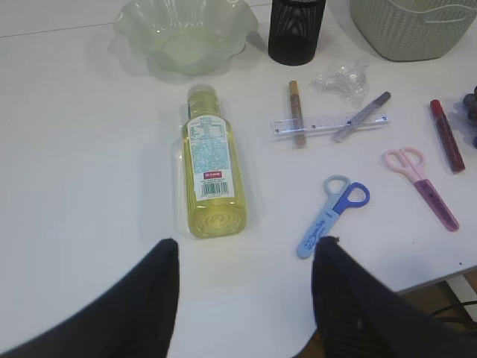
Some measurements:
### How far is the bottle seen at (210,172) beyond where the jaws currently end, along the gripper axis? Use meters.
About 0.242 m along the axis.

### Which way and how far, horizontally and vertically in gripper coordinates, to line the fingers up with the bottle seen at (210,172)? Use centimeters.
The gripper should go 3.3 cm to the left and 6.6 cm down.

